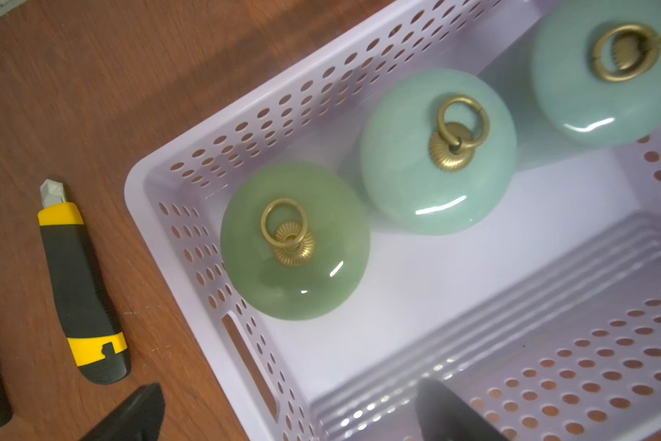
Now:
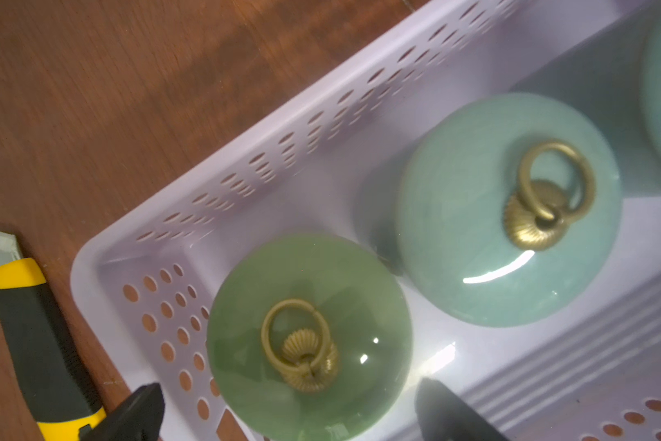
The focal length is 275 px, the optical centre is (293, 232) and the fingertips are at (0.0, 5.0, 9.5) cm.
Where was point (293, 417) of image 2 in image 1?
[278, 285]
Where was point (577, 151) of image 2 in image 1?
[477, 103]
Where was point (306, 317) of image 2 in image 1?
[292, 212]
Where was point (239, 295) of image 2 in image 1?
[246, 199]
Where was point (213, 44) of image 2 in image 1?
[233, 41]
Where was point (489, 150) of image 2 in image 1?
[419, 103]
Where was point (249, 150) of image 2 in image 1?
[256, 104]
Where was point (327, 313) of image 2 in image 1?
[306, 210]
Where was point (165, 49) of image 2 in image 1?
[195, 44]
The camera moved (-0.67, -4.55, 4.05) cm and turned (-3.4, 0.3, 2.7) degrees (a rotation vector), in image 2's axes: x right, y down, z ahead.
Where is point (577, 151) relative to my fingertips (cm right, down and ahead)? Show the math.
In image 1: (477, 103)
Lens distortion: small
Without the rotation = (477, 103) rotated by (3.4, -0.3, -2.7) degrees = (474, 74)
Shift in x = 474 − 577 = -103 px
Pixels from centre = 474 − 293 = 181 px
Depth = (focal length × move right − pixels from centre × move ahead) ÷ shift = (275 × (-0.67) − 181 × 4.05) ÷ (-103) = (-184.25 − 733.05) ÷ (-103) = -917.3 ÷ (-103) = 8.9 cm
Right of the camera = (x − centre x) × depth ÷ focal length = (577 − 293) × 8.9 ÷ 275 = 9.2 cm
Down from the camera = (y − centre y) × depth ÷ focal length = (151 − 232) × 8.9 ÷ 275 = -2.6 cm
Offset = (right, down, depth) − fingertips = (9.2, -2.6, 8.9) − (0.0, 5.0, 9.5) = (9.2, -7.6, -0.6) cm
Between the fingers? no
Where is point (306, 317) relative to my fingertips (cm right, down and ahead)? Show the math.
In image 1: (292, 212)
Lens distortion: small
Without the rotation = (292, 212) rotated by (3.4, -0.3, -2.7) degrees = (289, 196)
Shift in y = 196 − 317 = -121 px
Pixels from centre = 196 − 232 = -36 px
Depth = (focal length × move down − pixels from centre × move ahead) ÷ shift = (275 × (-4.55) − (-36) × 4.05) ÷ (-121) = (-1251.25 − (-145.8)) ÷ (-121) = -1105.45 ÷ (-121) = 9.1 cm
Right of the camera ≈ 0.5 cm
Down from the camera ≈ 2.6 cm
Offset = (right, down, depth) − fingertips = (0.5, 2.6, 9.1) − (0.0, 5.0, 9.5) = (0.5, -2.4, -0.4) cm
Between the fingers? no
